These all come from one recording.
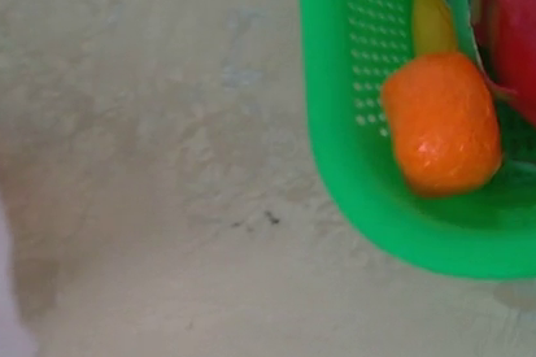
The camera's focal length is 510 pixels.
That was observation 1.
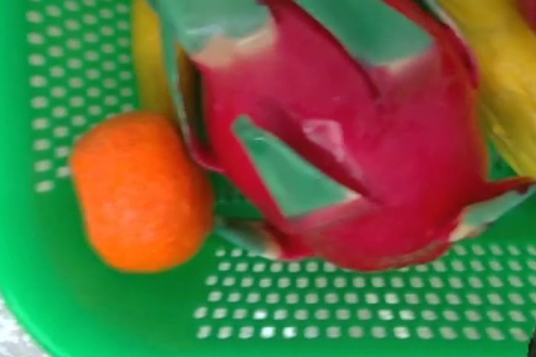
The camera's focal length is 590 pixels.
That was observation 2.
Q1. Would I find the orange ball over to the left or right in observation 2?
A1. left

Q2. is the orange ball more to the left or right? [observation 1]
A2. right

